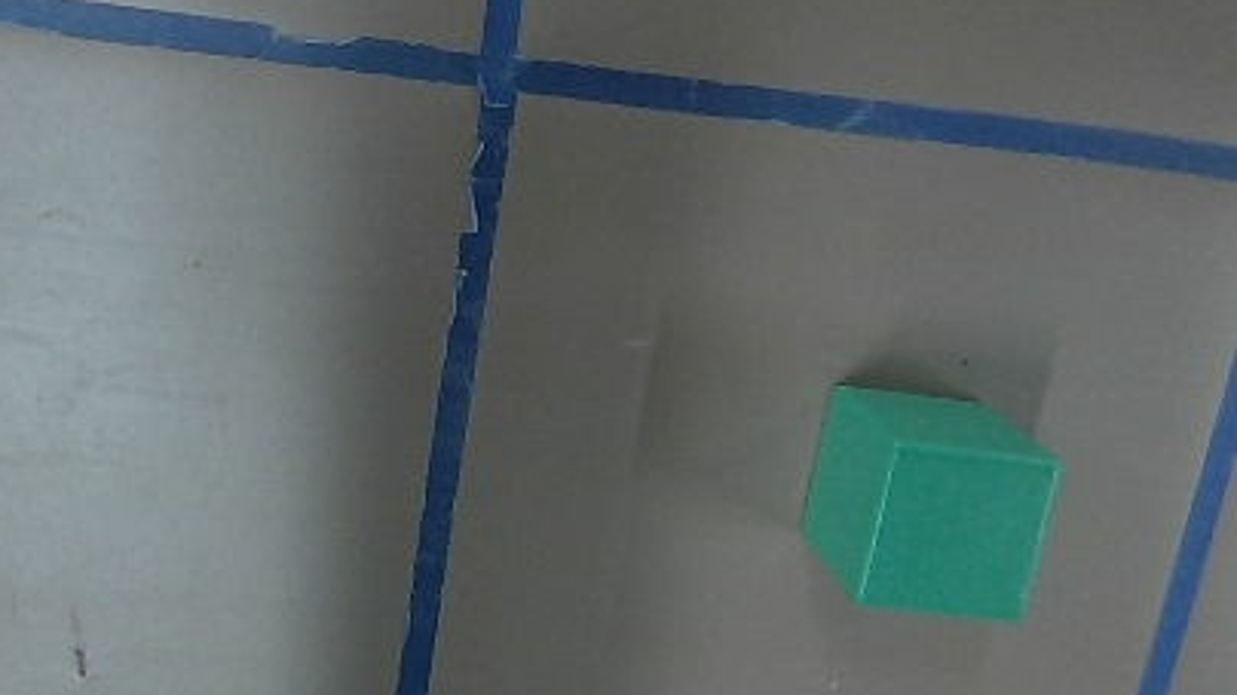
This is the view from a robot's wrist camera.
I'm wondering whether the green cube is less wide than 30 millimeters. Nope
